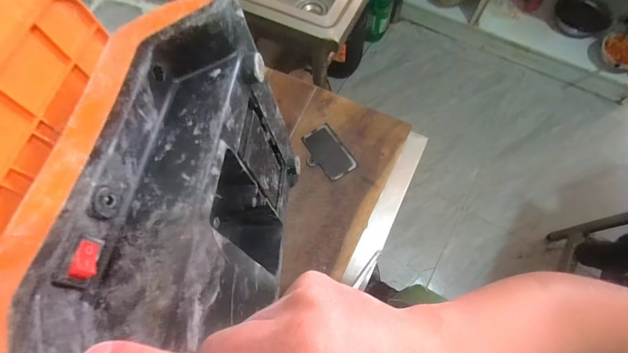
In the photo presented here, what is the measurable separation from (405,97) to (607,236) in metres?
0.992

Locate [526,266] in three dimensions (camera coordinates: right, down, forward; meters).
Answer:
(0.921, 0.388, 1.327)

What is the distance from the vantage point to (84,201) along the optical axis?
13.8cm

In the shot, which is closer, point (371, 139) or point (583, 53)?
point (371, 139)

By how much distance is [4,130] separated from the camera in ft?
0.505

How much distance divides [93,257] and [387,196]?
1.698ft

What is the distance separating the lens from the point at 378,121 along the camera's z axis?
61.3 centimetres

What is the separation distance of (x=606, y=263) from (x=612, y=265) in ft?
0.054

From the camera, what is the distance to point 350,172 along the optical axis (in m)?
0.574

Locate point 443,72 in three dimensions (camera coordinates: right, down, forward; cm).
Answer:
(69.4, -55.5, 164.1)

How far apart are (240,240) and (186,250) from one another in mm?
140

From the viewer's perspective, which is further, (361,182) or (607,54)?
(607,54)

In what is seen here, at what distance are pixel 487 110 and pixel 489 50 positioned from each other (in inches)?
17.30

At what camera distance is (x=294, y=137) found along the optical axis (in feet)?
2.009

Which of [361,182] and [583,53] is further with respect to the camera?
[583,53]

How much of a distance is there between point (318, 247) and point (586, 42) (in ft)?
6.128

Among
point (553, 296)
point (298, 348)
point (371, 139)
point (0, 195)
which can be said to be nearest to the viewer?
point (298, 348)

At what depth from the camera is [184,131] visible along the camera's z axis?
0.603 feet

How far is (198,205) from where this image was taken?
15.8 centimetres

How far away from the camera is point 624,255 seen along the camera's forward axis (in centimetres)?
108.2

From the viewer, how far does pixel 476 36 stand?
1.736 meters

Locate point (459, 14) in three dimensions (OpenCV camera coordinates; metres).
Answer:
(0.794, -0.883, 1.675)

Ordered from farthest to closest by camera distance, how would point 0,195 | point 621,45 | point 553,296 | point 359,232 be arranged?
point 621,45 → point 359,232 → point 553,296 → point 0,195
